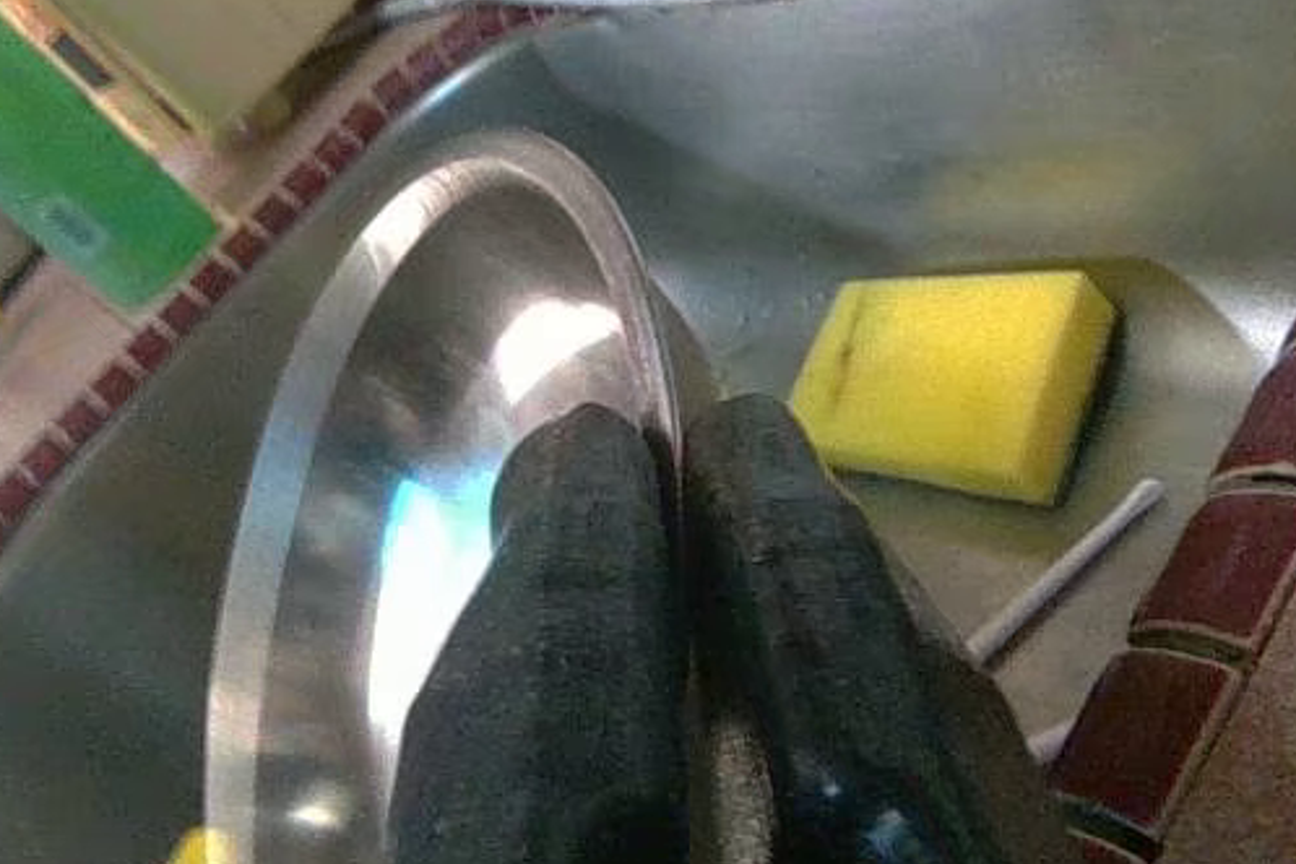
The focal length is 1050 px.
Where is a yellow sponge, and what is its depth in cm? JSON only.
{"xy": [956, 378], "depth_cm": 30.7}
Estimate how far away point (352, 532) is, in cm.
21.8
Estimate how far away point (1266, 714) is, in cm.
9.9
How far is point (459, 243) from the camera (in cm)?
18.6
